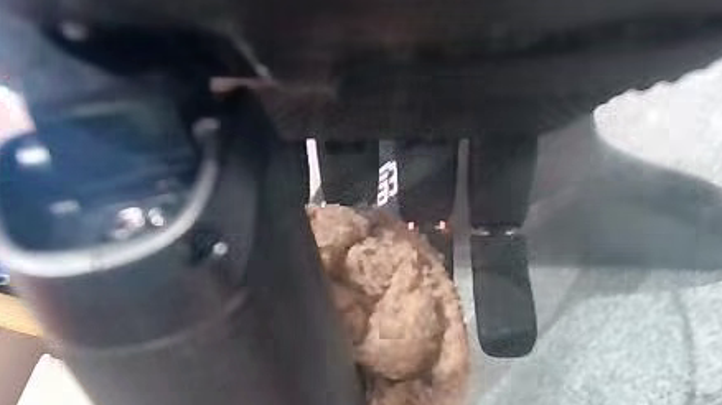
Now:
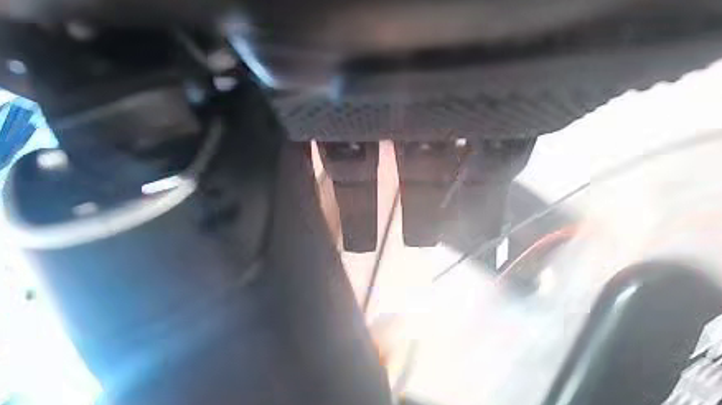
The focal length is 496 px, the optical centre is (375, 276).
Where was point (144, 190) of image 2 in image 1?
moved
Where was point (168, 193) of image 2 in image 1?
moved
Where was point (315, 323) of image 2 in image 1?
moved
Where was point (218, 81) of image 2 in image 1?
moved
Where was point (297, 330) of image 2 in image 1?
moved
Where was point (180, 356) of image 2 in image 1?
moved
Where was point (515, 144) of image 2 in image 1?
on the gripper
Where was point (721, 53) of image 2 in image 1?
on the gripper
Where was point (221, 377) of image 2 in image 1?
moved
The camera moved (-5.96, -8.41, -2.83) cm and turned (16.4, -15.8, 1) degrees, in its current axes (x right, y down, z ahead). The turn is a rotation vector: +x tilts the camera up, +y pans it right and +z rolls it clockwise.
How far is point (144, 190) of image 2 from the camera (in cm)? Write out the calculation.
In image 1: it moved, so can't triangulate
Depth ~ 5.4 cm
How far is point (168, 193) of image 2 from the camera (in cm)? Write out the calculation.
In image 1: it moved, so can't triangulate
Depth ~ 5.4 cm
